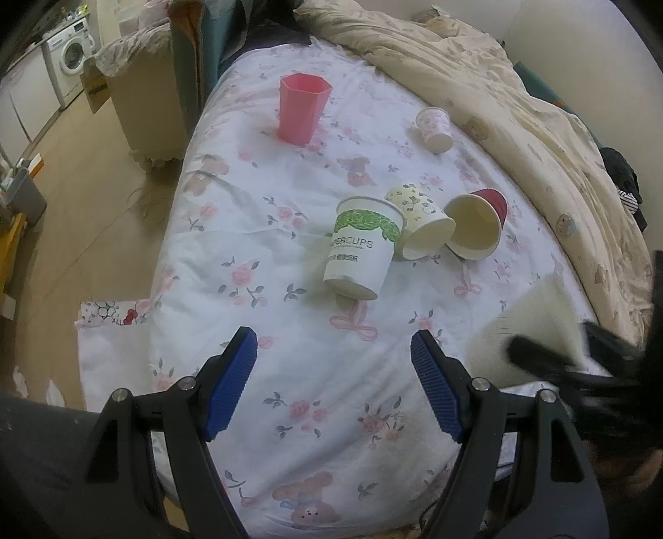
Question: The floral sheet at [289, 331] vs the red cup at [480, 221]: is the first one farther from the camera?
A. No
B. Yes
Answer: A

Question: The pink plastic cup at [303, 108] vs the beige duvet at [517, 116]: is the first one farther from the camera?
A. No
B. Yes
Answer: A

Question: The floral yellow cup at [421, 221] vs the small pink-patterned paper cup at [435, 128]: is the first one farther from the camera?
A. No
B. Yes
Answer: A

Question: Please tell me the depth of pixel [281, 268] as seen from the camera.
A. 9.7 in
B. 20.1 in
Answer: A

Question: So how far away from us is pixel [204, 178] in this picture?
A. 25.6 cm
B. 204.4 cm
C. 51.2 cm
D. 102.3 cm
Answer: A

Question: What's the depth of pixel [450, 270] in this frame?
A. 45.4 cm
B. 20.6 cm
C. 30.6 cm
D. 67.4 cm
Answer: C

